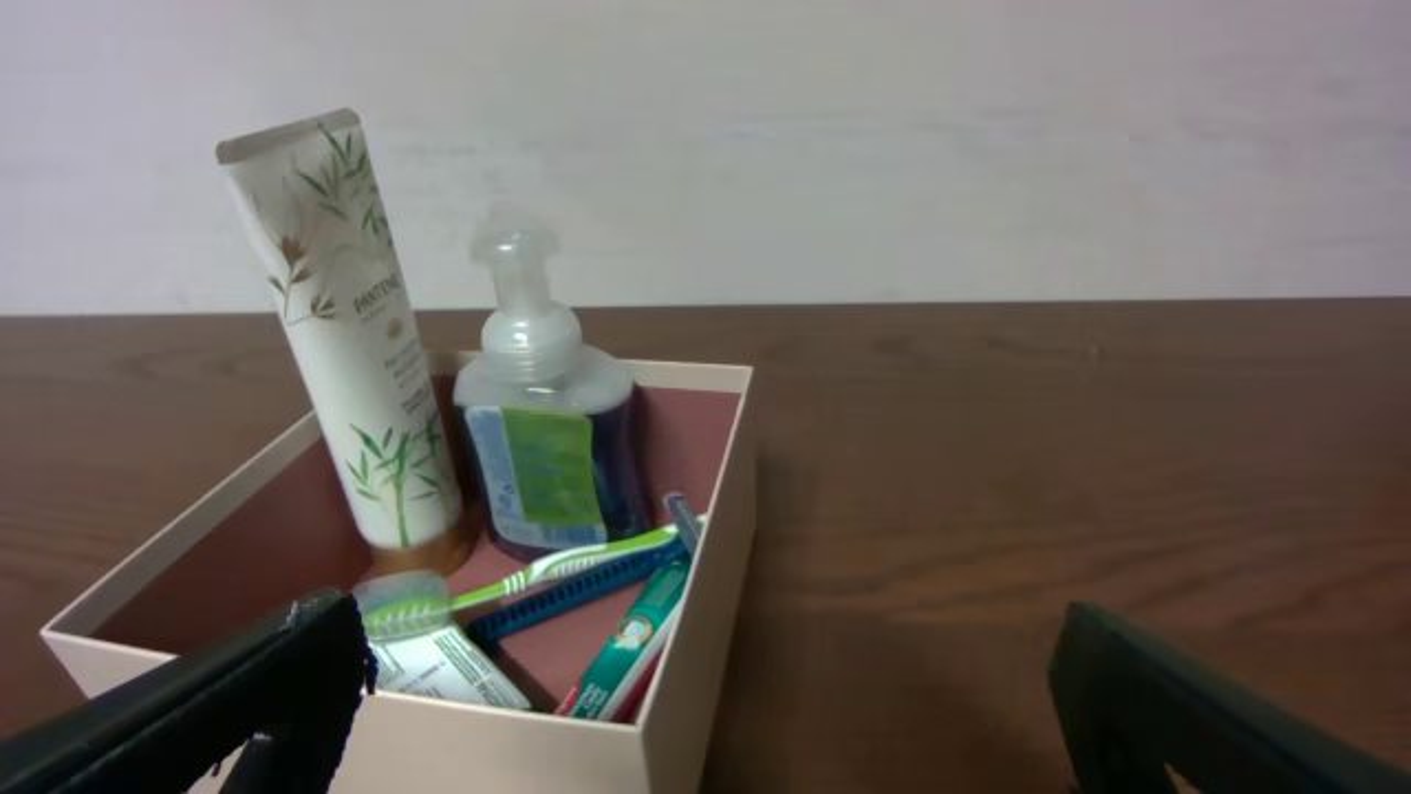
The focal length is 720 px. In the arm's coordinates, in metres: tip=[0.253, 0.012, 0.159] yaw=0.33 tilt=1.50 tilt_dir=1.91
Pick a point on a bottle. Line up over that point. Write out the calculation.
Bottle: at (545, 387)
Spot straight below the gripper: below the image
Error right in the image ≈ -0.071 m
Error up in the image ≈ 0.193 m
Image right, in the arm's axes = (cos(yaw), sin(yaw)) = (cos(0.33), sin(0.33)) = (0.946, 0.324)
Image up, in the arm's axes = (-sin(yaw), cos(yaw)) = (-0.324, 0.946)
Move = error right × image right + error up × image up = -0.071 × (0.946, 0.324) + 0.193 × (-0.324, 0.946) = (-0.130, 0.160) m
Target = tip + move = (0.253, 0.012) + (-0.130, 0.160) = (0.123, 0.172) m
Length of the move = √((-0.130)² + 0.160²) = 0.206 m
Lined up already (within 0.02 m)? 0.206 ≥ 0.02, so no
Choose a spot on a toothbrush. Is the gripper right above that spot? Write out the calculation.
Toothbrush: at (413, 614)
Spot straight below the gripper: below the image
Error right in the image ≈ -0.124 m
Error up in the image ≈ 0.134 m
Image right, in the arm's axes = (cos(yaw), sin(yaw)) = (cos(0.33), sin(0.33)) = (0.946, 0.324)
Image up, in the arm's axes = (-sin(yaw), cos(yaw)) = (-0.324, 0.946)
Move = error right × image right + error up × image up = -0.124 × (0.946, 0.324) + 0.134 × (-0.324, 0.946) = (-0.161, 0.087) m
Target = tip + move = (0.253, 0.012) + (-0.161, 0.087) = (0.092, 0.099) m
Length of the move = √((-0.161)² + 0.087²) = 0.183 m
Lined up (within 0.02 m)? 0.183 ≥ 0.02, so no
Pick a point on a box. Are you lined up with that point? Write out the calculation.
Box: at (261, 548)
Spot straight below the gripper: below the image
Error right in the image ≈ -0.190 m
Error up in the image ≈ 0.155 m
Image right, in the arm's axes = (cos(yaw), sin(yaw)) = (cos(0.33), sin(0.33)) = (0.946, 0.324)
Image up, in the arm's axes = (-sin(yaw), cos(yaw)) = (-0.324, 0.946)
Move = error right × image right + error up × image up = -0.190 × (0.946, 0.324) + 0.155 × (-0.324, 0.946) = (-0.230, 0.085) m
Target = tip + move = (0.253, 0.012) + (-0.230, 0.085) = (0.023, 0.097) m
Length of the move = √((-0.230)² + 0.085²) = 0.245 m
Lined up (within 0.02 m)? 0.245 ≥ 0.02, so no
